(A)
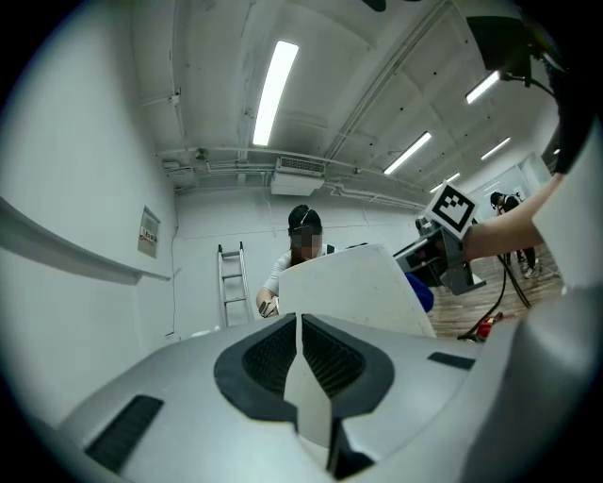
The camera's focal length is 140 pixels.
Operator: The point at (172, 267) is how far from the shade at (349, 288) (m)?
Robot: 2.7 meters.
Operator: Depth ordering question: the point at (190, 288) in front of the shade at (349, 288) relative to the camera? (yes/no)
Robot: No.
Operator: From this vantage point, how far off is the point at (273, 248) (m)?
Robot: 2.5 meters.
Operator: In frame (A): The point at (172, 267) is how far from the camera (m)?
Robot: 1.8 meters.
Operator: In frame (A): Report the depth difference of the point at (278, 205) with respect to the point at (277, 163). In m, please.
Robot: 0.7 meters.
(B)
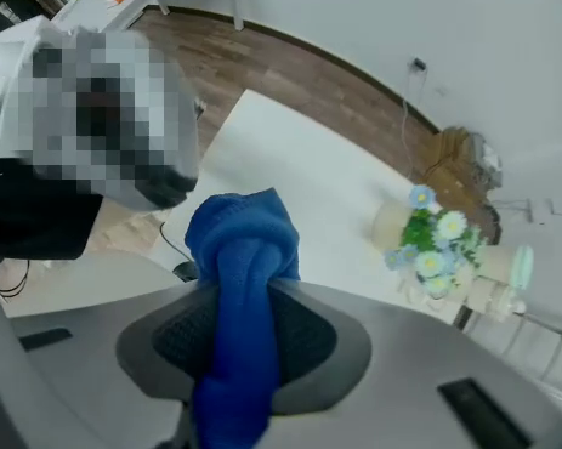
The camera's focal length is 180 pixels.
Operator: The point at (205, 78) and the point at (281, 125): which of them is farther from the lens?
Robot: The point at (205, 78).
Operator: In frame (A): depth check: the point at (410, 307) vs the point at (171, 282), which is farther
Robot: The point at (171, 282).
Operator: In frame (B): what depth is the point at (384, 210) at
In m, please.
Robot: 0.4 meters.
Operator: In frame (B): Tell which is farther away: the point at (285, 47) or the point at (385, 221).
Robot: The point at (285, 47).
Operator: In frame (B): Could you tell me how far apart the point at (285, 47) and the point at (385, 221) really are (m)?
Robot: 1.5 meters.
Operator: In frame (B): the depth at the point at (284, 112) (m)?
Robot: 0.3 meters.
